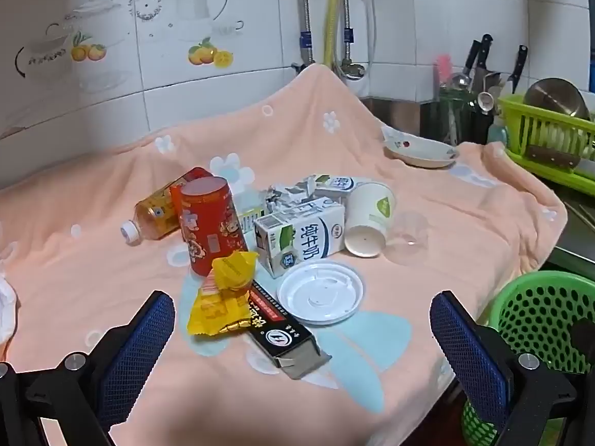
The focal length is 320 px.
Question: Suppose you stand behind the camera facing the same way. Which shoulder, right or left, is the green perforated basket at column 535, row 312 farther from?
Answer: Left.

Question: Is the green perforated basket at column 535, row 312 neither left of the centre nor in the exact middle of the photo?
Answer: Yes.

